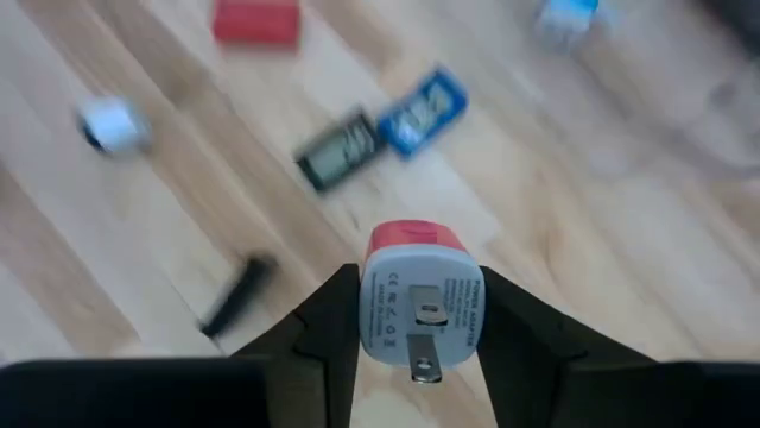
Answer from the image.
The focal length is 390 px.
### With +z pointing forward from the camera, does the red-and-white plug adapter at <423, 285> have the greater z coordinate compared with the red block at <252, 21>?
No

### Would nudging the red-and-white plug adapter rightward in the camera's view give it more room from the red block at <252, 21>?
Yes

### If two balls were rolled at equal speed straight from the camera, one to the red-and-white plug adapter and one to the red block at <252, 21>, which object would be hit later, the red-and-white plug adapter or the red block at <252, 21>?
The red block

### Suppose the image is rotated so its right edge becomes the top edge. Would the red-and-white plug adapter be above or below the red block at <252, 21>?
Above

